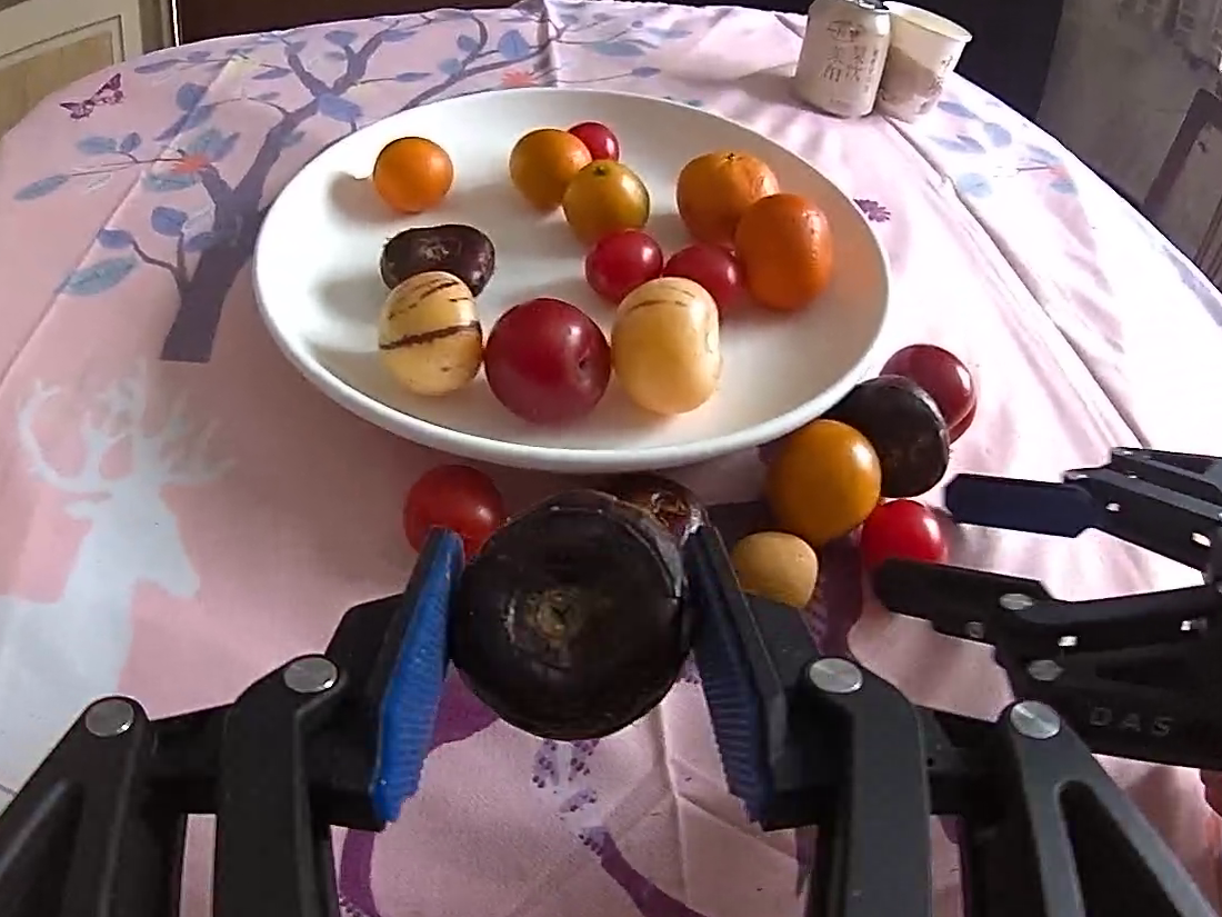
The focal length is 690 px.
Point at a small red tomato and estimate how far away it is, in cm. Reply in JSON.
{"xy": [730, 286], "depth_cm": 24.9}
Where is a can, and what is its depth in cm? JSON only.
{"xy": [841, 60], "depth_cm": 42.6}
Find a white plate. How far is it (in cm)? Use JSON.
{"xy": [316, 266], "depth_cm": 25.9}
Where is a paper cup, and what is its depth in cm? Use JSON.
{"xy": [927, 45], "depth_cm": 41.3}
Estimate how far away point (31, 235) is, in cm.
29.0
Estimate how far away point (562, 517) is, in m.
0.112
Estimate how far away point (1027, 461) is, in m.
0.233
